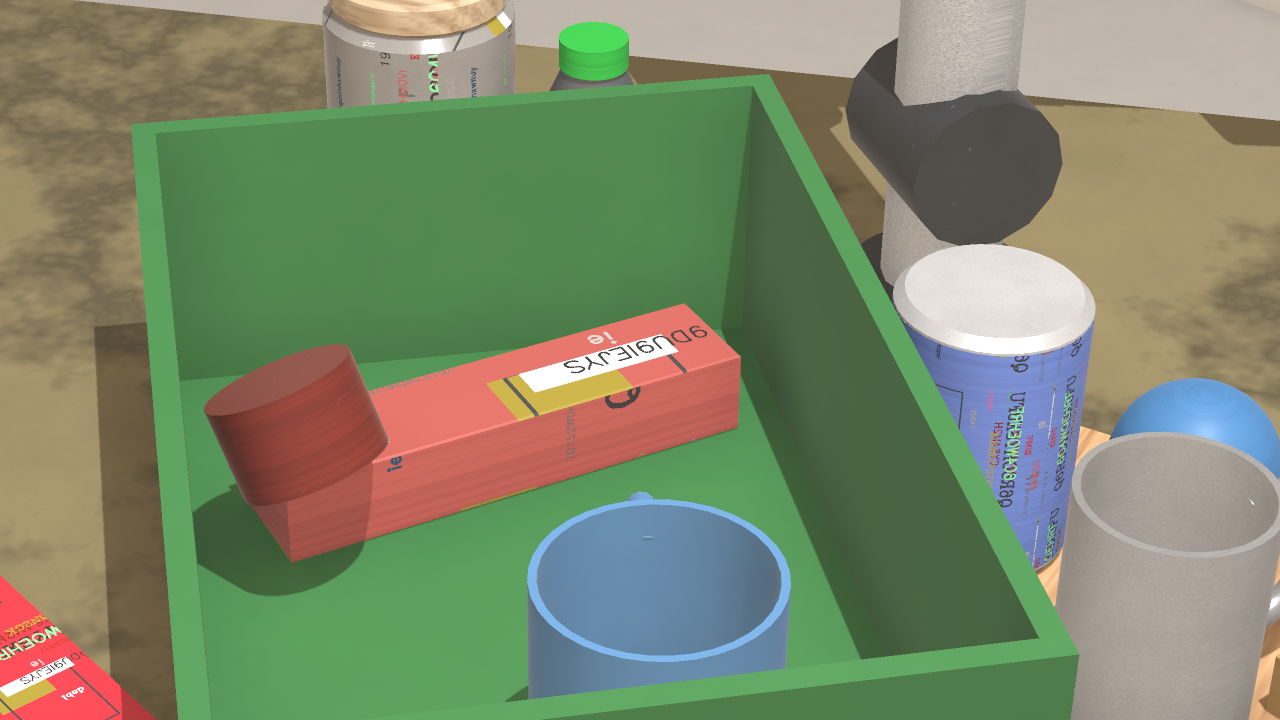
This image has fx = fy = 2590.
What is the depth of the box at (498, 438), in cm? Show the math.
Real size ≈ 5.6 cm
Edge pixels: (475, 361), (515, 494)
Size in the image = √((515 - 475)² + (494 - 361)²) = 139 px
Distance from the camera = focal length · real size / size in the image = 2590 · 5.6 / 139 = 104.3 cm
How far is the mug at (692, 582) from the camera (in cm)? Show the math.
Real size ≈ 8.5 cm
Edge pixels: (527, 602), (789, 571)
Size in the image = √((789 - 527)² + (602 - 571)²) = 264 px
Distance from the camera = focal length · real size / size in the image = 2590 · 8.5 / 264 = 83.4 cm
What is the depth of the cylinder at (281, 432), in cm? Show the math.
Real size ≈ 5.5 cm
Edge pixels: (225, 457), (368, 394)
Size in the image = √((368 - 225)² + (457 - 394)²) = 156 px
Distance from the camera = focal length · real size / size in the image = 2590 · 5.5 / 156 = 91.3 cm
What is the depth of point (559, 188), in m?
1.068
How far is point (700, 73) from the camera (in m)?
1.336
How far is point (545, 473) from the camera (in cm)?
101.8
